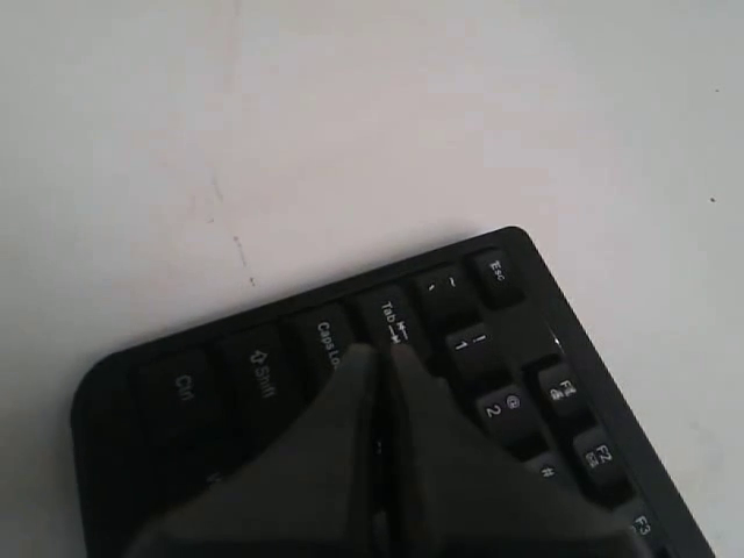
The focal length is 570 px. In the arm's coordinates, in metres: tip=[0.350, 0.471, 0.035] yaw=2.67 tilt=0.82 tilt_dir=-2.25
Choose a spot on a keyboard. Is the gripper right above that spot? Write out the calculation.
Keyboard: at (174, 412)
Where the gripper would land: (336, 444)
Offset right in the picture: about -0.043 m
Offset up in the picture: about 0.004 m
Picture right, in the arm's axes = (cos(yaw), sin(yaw)) = (cos(2.67), sin(2.67)) = (-0.891, 0.454)
Picture up, in the arm's axes = (-sin(yaw), cos(yaw)) = (-0.454, -0.891)
Move = offset right * picture right + offset up * picture up = -0.043 * (-0.891, 0.454) + 0.004 * (-0.454, -0.891) = (0.036, -0.023) m
Target = tip + move = (0.350, 0.471) + (0.036, -0.023) = (0.386, 0.448) m
Length of the move = sqrt(0.036^2 + (-0.023)^2) = 0.043 m
Lined up (within 0.02 m)? 0.043 >= 0.02, so no
